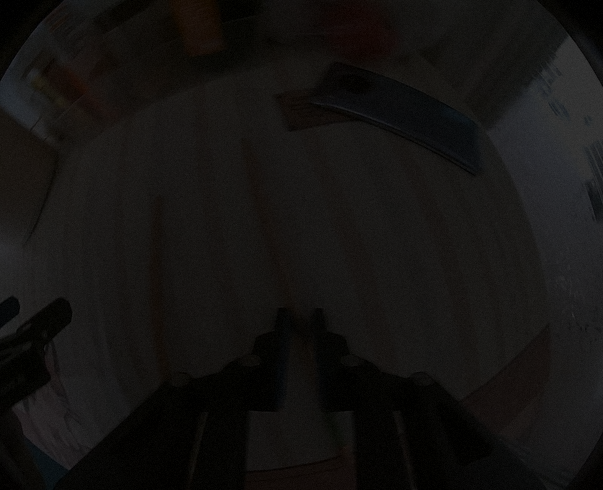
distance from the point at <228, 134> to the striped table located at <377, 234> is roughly 13.8cm
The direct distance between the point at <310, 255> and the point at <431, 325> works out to 10.3cm.
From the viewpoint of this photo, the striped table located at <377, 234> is 15.4cm away.
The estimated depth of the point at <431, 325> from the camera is 14.5cm.
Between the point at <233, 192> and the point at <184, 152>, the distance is 6.1cm.
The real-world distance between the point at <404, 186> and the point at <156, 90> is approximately 23.8cm.
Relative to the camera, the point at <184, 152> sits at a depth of 15.5cm.
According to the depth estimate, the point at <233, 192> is 15.2cm from the camera.
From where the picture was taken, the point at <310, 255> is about 14.8cm away.
